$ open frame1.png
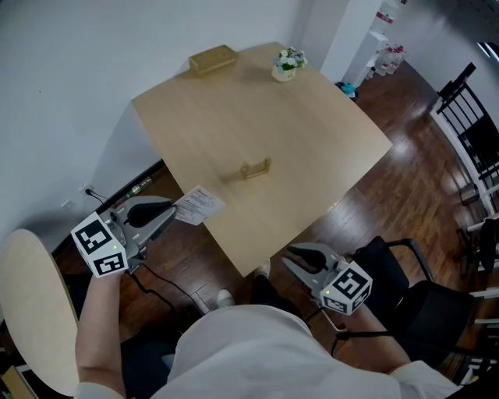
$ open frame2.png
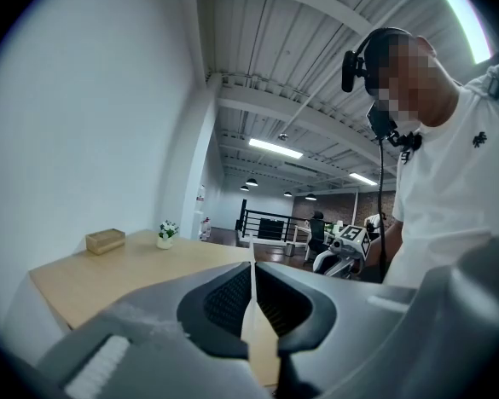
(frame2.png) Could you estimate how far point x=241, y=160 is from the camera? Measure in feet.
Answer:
13.0
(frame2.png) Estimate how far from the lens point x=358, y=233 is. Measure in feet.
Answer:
0.9
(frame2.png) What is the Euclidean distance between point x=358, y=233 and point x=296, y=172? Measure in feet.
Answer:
13.0
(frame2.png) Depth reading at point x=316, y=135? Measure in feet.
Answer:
7.5
